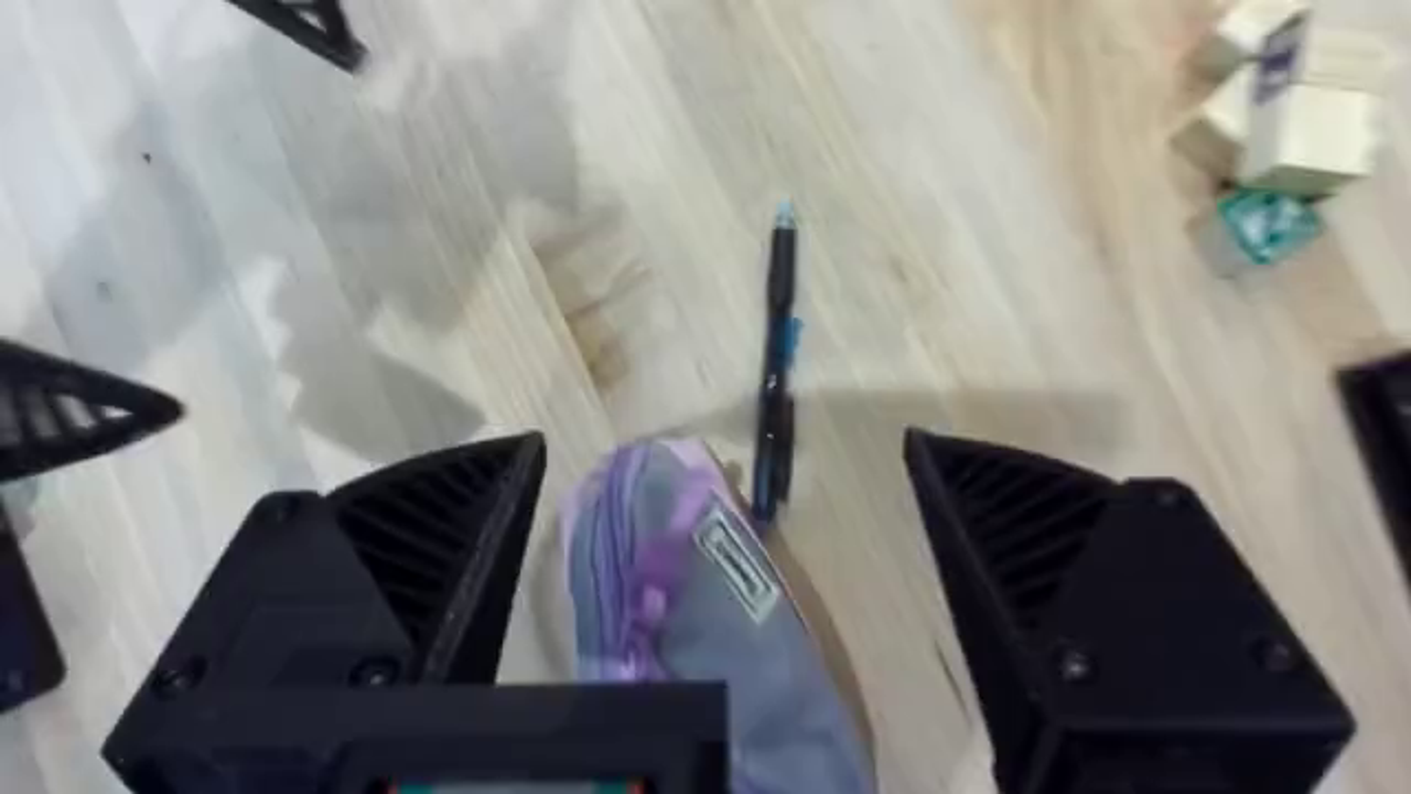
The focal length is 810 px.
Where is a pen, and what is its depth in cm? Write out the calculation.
Position in the image: (777, 362)
Opposite edges: (768, 528), (791, 205)
Size in the image = √((791 − 768)² + (528 − 205)²) = 324 px
Real size ≈ 14.4 cm
Depth = focal length × real size ÷ size in the image = 810 × 14.4 ÷ 324 = 36.0 cm
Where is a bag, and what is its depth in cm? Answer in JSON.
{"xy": [706, 629], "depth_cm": 27.9}
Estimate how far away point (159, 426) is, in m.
0.194
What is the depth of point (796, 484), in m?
0.357
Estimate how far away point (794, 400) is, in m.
0.358
